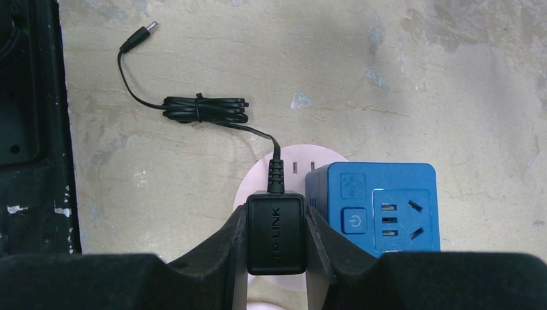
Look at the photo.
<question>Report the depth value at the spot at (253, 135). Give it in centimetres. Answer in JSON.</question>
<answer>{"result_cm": 23.5}</answer>
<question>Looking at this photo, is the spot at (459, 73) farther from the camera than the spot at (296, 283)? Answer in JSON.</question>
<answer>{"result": true}</answer>
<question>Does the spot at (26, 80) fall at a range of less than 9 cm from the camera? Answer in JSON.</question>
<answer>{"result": false}</answer>
